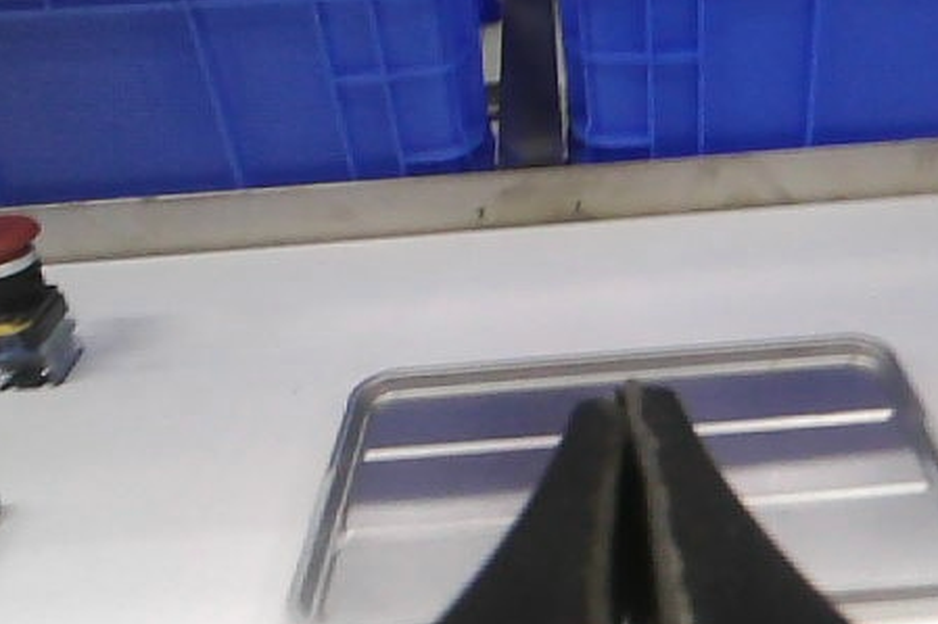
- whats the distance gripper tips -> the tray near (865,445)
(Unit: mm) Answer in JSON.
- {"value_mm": 296}
